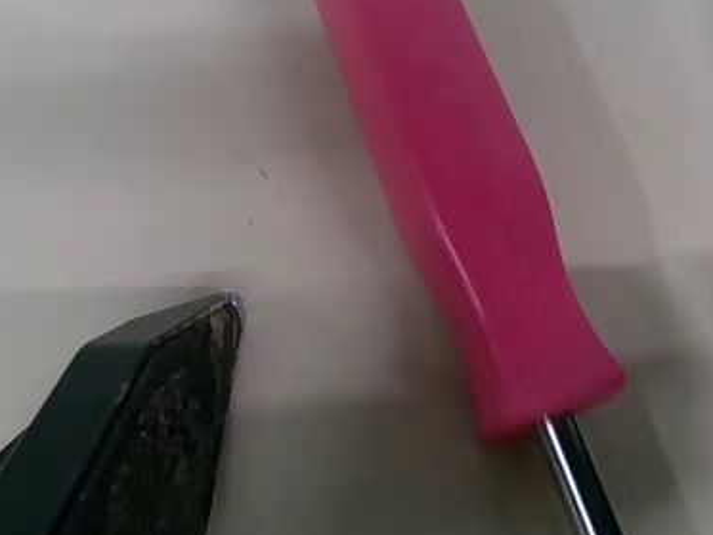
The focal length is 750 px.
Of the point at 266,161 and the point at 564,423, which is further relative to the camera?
the point at 266,161

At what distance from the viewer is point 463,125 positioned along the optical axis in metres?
0.104

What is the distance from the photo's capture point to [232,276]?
0.369 ft

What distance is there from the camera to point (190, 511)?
0.083 metres

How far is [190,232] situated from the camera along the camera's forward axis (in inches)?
4.56

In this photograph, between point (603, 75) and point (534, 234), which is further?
point (603, 75)

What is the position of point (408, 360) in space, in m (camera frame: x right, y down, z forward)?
(0.008, 0.013, 0.108)

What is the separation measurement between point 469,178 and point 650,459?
47 mm

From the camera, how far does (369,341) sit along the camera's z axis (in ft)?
0.357

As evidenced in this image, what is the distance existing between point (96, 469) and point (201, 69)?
8.1 cm

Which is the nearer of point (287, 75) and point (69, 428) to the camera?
point (69, 428)

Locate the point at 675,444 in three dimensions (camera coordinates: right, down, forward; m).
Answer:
(0.045, 0.025, 0.103)

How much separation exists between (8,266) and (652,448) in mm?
96

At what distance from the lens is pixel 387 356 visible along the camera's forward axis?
0.355 feet

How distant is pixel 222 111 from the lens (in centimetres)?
12.5

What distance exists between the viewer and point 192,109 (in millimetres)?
125

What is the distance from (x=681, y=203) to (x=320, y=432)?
68mm

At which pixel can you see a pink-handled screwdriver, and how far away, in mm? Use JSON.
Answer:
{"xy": [455, 220], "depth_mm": 99}
